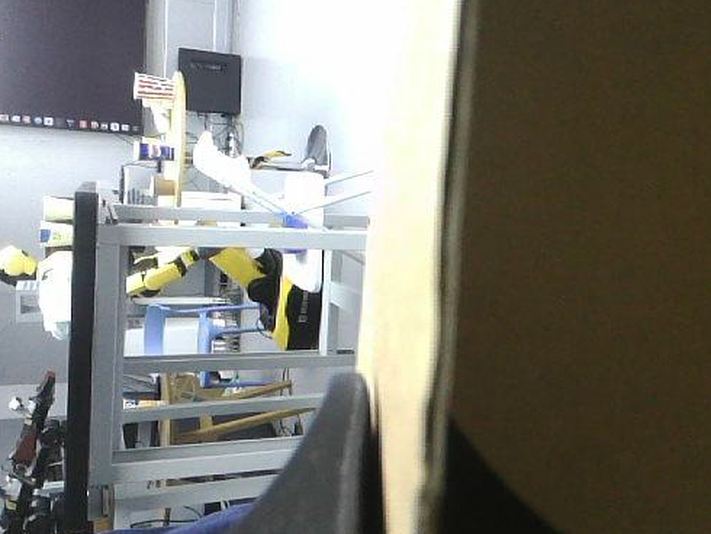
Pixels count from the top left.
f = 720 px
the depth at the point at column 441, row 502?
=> approximately 7.9 cm
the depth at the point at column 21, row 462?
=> approximately 204.4 cm
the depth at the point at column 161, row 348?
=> approximately 482.8 cm
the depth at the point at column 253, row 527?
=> approximately 7.7 cm
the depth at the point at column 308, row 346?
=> approximately 358.5 cm
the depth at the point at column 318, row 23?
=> approximately 399.3 cm
